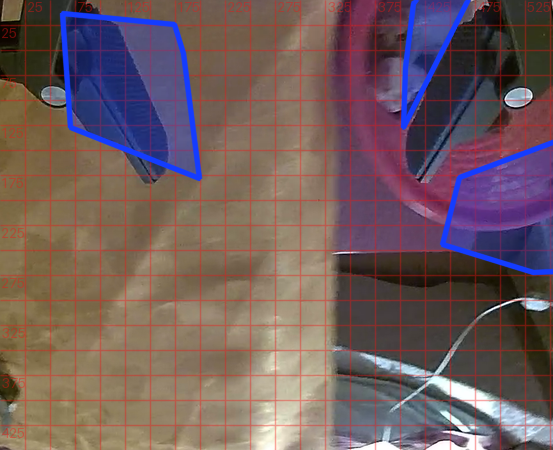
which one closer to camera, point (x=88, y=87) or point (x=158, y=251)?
Looks like point (x=88, y=87).
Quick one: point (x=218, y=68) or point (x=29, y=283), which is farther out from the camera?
Point (x=29, y=283), I'd say.
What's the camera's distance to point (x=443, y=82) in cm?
Estimated at 8.5cm.
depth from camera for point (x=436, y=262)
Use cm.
94.9cm, roughly.
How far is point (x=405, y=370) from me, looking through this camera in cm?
It's roughly 73.0cm from the lens.
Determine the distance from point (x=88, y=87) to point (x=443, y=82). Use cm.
The distance is about 8.1cm.
